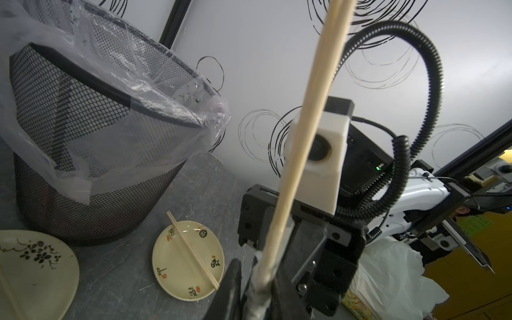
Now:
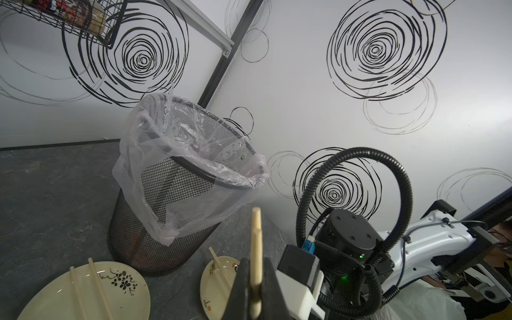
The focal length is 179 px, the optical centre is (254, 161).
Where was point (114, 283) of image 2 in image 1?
[25, 256]
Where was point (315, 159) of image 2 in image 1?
[292, 118]
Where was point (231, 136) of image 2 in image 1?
[184, 75]
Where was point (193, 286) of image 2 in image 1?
[145, 254]
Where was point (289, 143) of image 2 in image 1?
[264, 100]
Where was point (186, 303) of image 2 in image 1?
[134, 272]
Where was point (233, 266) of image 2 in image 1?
[197, 231]
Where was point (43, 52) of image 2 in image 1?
out of view
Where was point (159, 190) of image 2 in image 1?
[54, 123]
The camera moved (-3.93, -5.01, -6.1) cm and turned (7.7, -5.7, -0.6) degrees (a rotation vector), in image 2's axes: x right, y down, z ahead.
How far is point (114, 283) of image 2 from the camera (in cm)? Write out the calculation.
Same point in image 1: (25, 256)
Lens distortion: small, but non-square pixels can throw off triangulation
Estimated depth ≈ 30.8 cm
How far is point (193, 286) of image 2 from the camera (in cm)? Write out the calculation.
Same point in image 1: (145, 254)
Lens distortion: small, but non-square pixels can throw off triangulation
Estimated depth ≈ 38.6 cm
